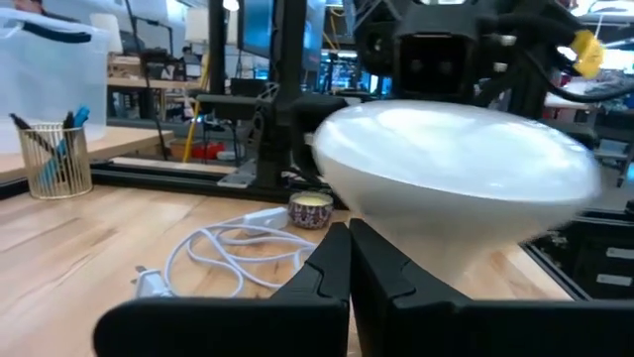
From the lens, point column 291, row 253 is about 371mm away.
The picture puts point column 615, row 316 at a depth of 35mm.
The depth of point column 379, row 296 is 67mm.
